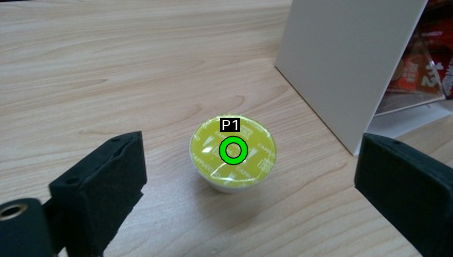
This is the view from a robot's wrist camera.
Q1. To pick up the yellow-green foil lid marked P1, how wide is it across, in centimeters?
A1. Around 5.2 centimeters across.

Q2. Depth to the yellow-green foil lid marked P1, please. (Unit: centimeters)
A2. Roughly 13.9 centimeters from the viewpoint.

